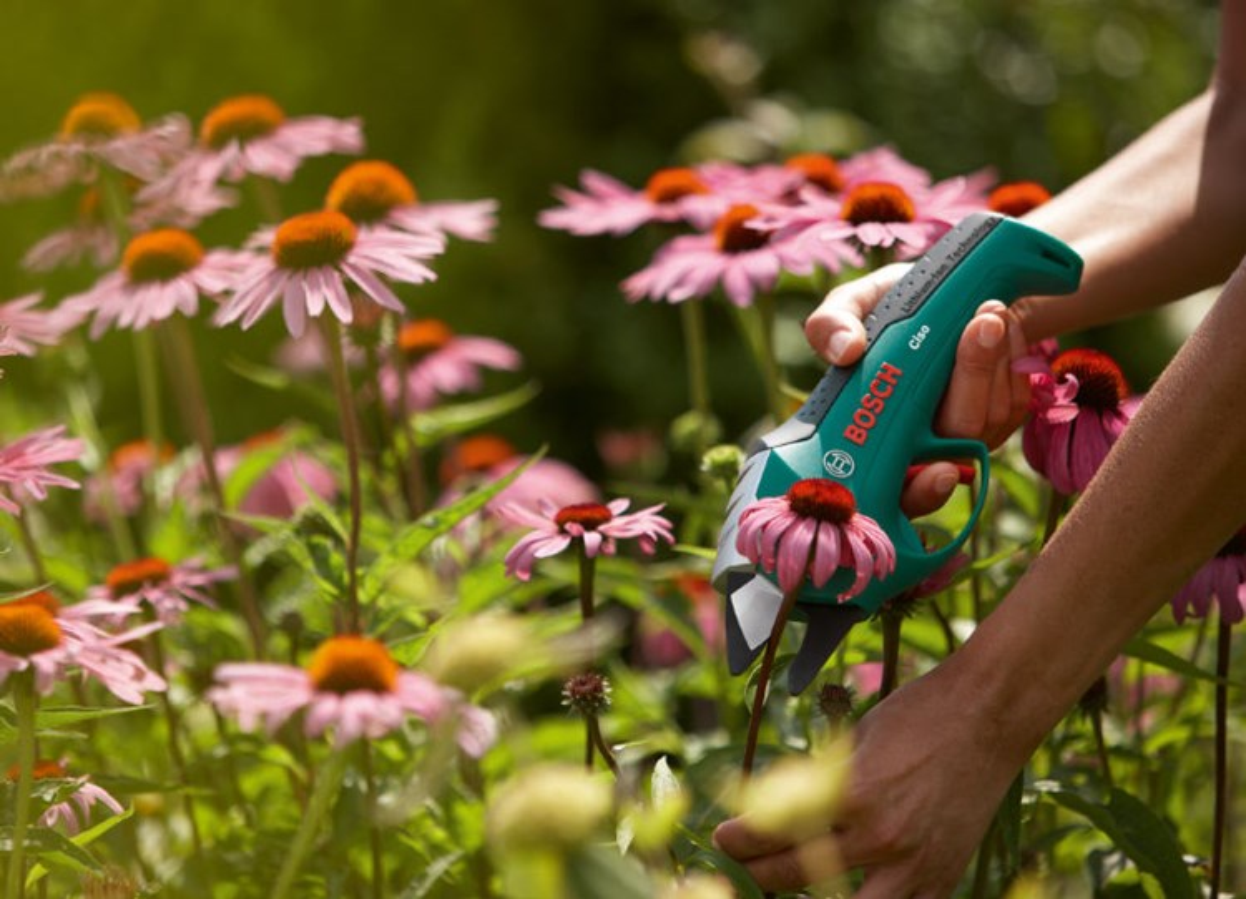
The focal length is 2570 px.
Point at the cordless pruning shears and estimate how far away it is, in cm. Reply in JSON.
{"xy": [882, 432], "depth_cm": 106.3}
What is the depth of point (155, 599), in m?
1.193
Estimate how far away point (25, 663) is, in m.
0.989
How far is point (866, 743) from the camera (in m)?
0.984
